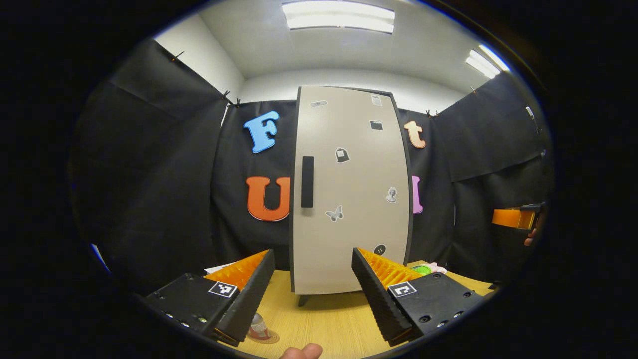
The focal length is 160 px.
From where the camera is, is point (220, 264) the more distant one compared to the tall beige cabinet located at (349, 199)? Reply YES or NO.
YES.

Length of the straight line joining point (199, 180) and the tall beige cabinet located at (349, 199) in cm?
The tall beige cabinet located at (349, 199) lies at a distance from point (199, 180) of about 86.2 cm.

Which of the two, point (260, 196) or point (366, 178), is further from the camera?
Of the two, point (260, 196) and point (366, 178), the farther is point (260, 196).

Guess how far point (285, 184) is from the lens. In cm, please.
Along the camera's viewing axis, point (285, 184) is 90.8 cm out.

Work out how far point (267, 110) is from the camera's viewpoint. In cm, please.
The distance from the camera to point (267, 110) comes out to 107.8 cm.

